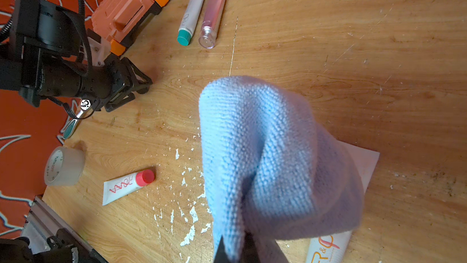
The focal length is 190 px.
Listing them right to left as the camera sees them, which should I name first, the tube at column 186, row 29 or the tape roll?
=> the tube
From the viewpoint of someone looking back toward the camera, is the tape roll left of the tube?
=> no
